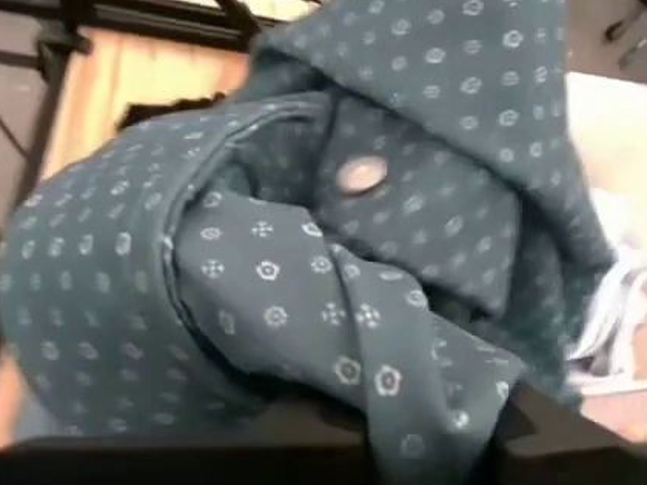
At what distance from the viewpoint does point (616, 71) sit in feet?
9.377

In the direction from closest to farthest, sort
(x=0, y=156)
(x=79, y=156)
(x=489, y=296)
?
(x=489, y=296) < (x=79, y=156) < (x=0, y=156)

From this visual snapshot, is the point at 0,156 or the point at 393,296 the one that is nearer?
the point at 393,296

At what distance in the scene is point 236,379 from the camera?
8.5 centimetres

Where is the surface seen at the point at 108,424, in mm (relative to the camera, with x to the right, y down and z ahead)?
(-42, 36, 100)

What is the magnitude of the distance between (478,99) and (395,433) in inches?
2.89

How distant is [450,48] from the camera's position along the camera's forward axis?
0.108 meters

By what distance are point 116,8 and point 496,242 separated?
28.39 inches

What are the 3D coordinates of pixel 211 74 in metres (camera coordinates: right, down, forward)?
(-0.146, -0.221, 0.665)

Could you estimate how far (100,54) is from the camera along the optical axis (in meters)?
0.633

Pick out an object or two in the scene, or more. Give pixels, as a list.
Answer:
- patterned teal fabric [316,244]

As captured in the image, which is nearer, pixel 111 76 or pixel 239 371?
pixel 239 371

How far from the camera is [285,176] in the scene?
0.109 m

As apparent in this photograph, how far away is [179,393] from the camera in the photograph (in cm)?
9.2

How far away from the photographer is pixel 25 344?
9.9 centimetres

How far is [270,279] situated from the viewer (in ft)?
0.266

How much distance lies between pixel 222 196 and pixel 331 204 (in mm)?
27

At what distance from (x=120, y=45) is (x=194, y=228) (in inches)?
26.09
